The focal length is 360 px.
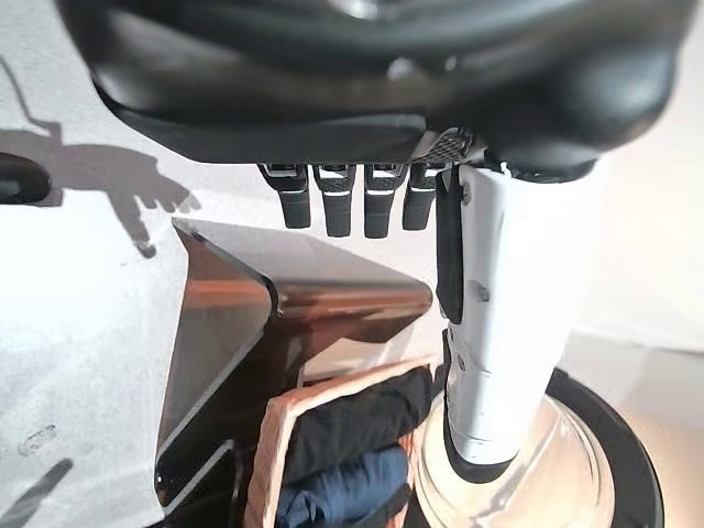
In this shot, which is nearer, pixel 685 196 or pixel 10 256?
pixel 10 256

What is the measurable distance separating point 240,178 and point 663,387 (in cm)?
166.6

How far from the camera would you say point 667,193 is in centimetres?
136.7

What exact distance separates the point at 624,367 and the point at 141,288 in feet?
5.67

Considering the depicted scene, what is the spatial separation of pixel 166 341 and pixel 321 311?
41.0 centimetres

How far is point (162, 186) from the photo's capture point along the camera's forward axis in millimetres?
575

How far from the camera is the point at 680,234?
1.36 m

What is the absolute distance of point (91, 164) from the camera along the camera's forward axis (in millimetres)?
510

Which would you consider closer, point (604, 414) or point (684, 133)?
point (604, 414)

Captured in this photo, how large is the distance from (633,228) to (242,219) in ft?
5.17

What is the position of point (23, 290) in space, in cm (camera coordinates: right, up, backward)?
(-45.9, -4.1, -48.1)

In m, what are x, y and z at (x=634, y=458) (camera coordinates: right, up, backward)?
(0.428, -0.309, -0.550)

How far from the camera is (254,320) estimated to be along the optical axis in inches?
14.79

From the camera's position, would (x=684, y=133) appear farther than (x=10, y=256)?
Yes

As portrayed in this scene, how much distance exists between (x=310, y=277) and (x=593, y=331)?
1.75 m

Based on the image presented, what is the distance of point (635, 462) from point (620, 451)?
22 mm

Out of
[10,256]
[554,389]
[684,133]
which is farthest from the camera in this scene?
[684,133]

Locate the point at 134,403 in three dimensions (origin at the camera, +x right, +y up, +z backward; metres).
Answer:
(-0.378, -0.239, -0.594)

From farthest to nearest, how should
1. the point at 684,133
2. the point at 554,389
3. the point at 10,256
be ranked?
the point at 684,133
the point at 554,389
the point at 10,256

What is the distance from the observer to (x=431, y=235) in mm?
1106

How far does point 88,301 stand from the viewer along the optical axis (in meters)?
0.53

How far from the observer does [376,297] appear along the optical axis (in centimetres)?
40.1

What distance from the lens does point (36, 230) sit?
1.577 ft
